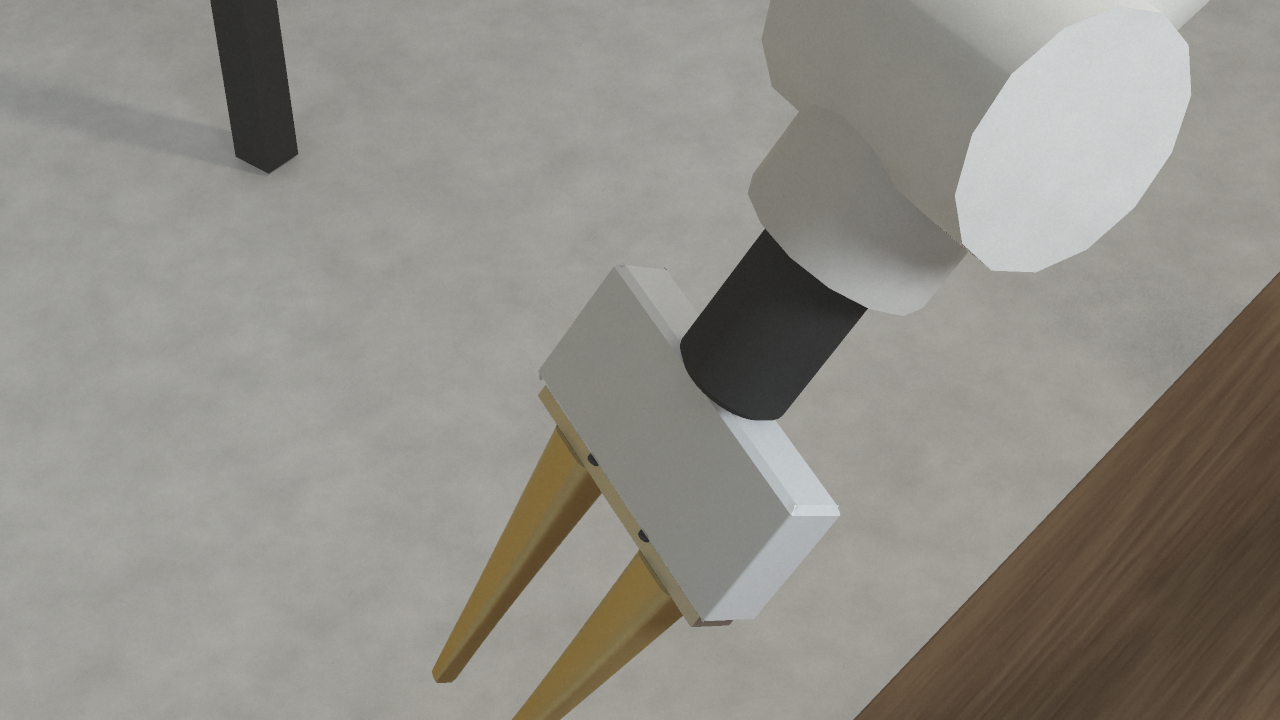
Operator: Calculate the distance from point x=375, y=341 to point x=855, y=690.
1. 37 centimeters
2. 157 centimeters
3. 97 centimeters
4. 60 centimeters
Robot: 4
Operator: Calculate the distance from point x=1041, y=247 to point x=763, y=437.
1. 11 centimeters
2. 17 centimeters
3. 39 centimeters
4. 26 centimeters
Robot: 1
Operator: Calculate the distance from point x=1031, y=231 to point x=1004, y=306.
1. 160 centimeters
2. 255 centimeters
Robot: 1
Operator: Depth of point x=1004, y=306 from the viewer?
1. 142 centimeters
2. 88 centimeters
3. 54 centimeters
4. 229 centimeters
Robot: 4
